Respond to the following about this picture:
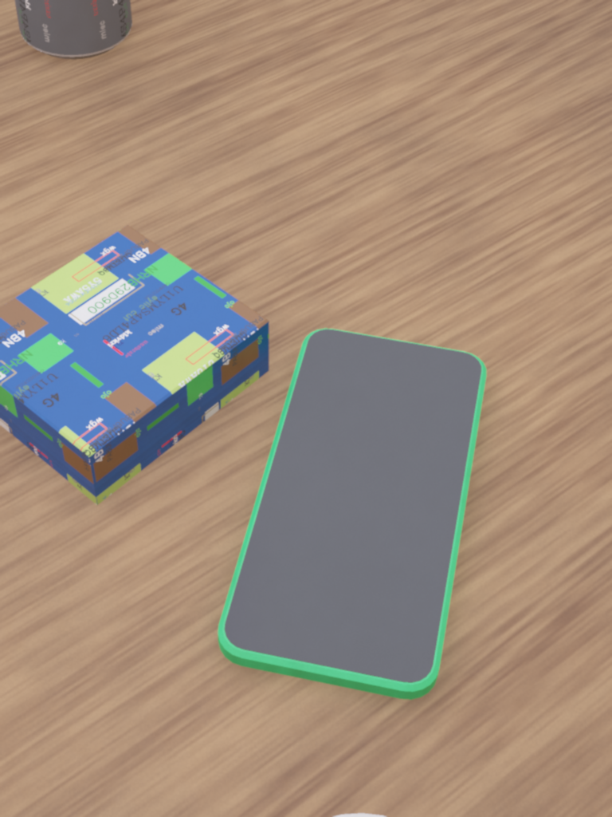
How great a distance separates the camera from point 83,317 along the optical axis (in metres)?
0.44

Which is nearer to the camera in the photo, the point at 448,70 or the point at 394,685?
the point at 394,685

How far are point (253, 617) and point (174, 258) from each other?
14.4 centimetres

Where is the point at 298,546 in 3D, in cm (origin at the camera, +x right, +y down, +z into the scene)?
(-0.2, 4.4, 40.1)

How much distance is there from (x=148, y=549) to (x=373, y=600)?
3.00 inches

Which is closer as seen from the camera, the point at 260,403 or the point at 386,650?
the point at 386,650

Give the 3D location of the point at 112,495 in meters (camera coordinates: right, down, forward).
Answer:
(-0.065, 0.029, 0.422)

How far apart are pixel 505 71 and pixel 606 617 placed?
0.966 feet

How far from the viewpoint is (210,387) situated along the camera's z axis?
433 mm

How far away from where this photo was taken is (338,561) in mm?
397

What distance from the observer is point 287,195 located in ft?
1.72

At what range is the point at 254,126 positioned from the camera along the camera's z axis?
1.820 ft

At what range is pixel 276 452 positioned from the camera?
42.5cm

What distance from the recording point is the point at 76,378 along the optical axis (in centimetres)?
41.8

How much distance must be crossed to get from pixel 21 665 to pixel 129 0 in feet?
1.11

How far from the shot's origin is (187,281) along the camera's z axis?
1.477 ft
